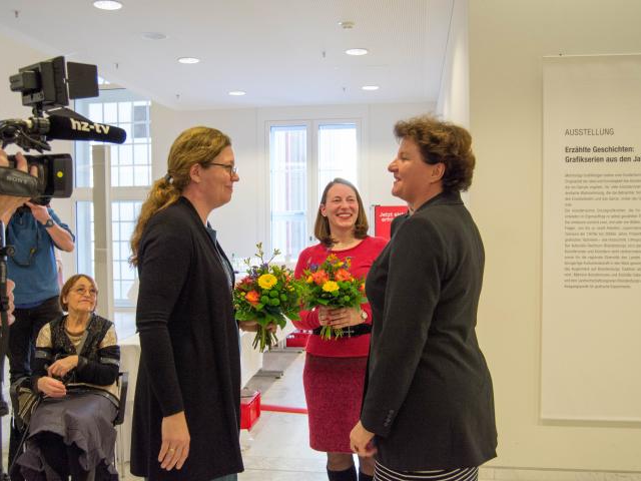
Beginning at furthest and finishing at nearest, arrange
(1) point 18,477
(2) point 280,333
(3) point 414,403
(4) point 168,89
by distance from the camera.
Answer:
(4) point 168,89 → (2) point 280,333 → (1) point 18,477 → (3) point 414,403

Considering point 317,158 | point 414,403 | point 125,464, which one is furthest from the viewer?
point 317,158

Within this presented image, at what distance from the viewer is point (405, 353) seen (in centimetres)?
144

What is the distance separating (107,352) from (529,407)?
7.17 feet

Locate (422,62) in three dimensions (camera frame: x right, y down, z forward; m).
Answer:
(1.08, -1.90, 6.38)

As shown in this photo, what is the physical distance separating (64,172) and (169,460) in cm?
77

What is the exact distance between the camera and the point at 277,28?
5139 mm

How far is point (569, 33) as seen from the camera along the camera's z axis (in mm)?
3108

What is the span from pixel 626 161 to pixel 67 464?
304 centimetres

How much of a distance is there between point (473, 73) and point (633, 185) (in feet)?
3.30

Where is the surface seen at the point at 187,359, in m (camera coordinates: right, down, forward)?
(-0.34, 0.31, 1.54)

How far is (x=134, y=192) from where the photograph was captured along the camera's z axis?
9444 mm

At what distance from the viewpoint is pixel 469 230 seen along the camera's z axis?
158 cm

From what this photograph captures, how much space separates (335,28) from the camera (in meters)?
5.16

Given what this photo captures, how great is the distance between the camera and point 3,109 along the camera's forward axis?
602 centimetres

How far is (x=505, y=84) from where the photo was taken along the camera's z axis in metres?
3.18

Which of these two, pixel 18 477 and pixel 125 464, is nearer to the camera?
pixel 18 477

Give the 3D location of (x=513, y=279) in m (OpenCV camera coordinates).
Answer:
(1.03, 0.21, 3.20)

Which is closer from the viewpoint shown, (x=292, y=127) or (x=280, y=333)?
(x=280, y=333)

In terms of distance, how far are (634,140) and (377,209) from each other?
4.31 metres

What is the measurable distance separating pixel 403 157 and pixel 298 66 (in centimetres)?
512

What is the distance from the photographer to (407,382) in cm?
146

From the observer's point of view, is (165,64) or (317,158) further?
(317,158)
